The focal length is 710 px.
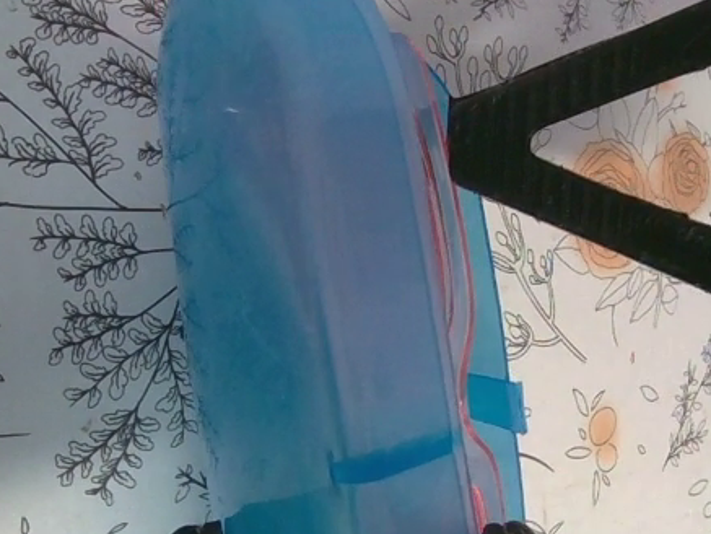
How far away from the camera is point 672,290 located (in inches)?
9.01

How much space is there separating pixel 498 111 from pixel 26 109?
8.4 centimetres

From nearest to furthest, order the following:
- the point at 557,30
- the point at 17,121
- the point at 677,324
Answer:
the point at 17,121
the point at 557,30
the point at 677,324

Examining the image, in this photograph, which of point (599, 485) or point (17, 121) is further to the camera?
point (599, 485)

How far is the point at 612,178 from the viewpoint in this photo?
0.212 metres

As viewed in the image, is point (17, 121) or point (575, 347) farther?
point (575, 347)

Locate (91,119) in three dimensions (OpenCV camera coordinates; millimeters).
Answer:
(-48, -27, 129)

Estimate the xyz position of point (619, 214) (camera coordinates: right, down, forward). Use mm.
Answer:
(46, -9, 126)

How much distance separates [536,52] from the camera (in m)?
0.194

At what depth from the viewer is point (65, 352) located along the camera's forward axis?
12.5 cm

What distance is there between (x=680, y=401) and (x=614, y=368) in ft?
0.124

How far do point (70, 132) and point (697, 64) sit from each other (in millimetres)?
107

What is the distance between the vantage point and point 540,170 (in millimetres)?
130

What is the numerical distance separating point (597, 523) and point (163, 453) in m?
0.138

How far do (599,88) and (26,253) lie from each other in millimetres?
103

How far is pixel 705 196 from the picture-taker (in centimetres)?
24.0

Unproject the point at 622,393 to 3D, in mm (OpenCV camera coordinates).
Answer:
(81, 39, 215)

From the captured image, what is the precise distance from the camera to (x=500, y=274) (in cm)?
18.6

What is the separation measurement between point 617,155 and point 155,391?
15.2 cm

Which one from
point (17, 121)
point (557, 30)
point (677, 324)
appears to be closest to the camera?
point (17, 121)

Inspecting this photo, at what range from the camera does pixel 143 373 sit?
133 mm

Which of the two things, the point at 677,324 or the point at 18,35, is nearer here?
the point at 18,35

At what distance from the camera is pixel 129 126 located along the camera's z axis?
0.434ft
